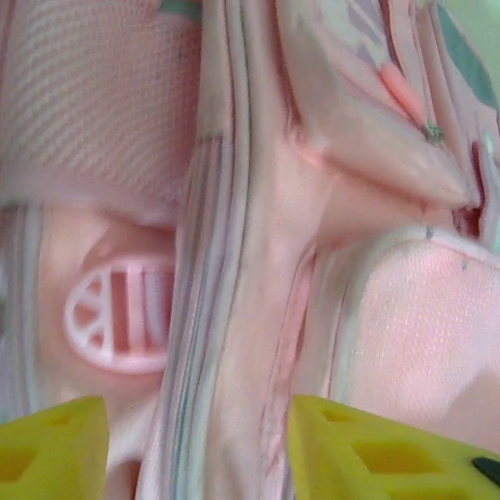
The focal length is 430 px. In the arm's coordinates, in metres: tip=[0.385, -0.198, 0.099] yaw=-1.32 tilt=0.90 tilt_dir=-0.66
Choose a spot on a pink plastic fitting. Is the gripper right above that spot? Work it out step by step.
Pink plastic fitting: pixel (119, 314)
Where the gripper would land: (89, 384)
Error right in the image ≈ 0.005 m
Error up in the image ≈ 0.021 m
Image right, in the arm's axes = (cos(yaw), sin(yaw)) = (cos(-1.32), sin(-1.32)) = (0.248, -0.969)
Image up, in the arm's axes = (-sin(yaw), cos(yaw)) = (0.969, 0.248)
Move = error right * image right + error up * image up = 0.005 * (0.248, -0.969) + 0.021 * (0.969, 0.248) = (0.022, 0.000) m
Target = tip + move = (0.385, -0.198) + (0.022, 0.000) = (0.407, -0.198) m
Distance to move = sqrt(0.022^2 + 0.000^2) = 0.022 m
Lined up (within 0.02 m)? 0.022 >= 0.02, so no
